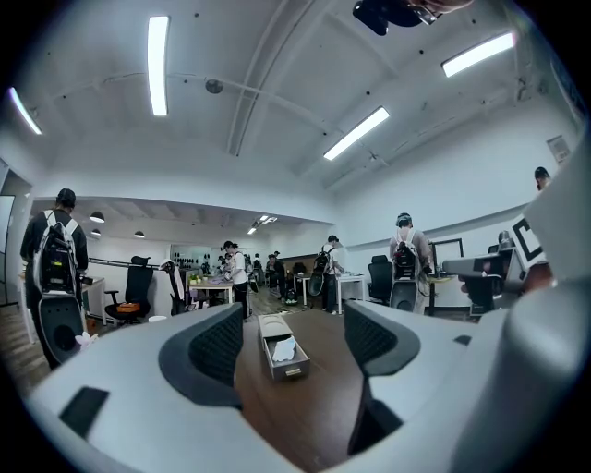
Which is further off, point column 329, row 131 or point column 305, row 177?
Point column 305, row 177.
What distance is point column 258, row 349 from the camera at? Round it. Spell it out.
Forty-five centimetres.
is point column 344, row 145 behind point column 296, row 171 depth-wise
Nope.
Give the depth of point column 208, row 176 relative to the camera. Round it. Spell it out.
Two hundred twenty-eight centimetres.
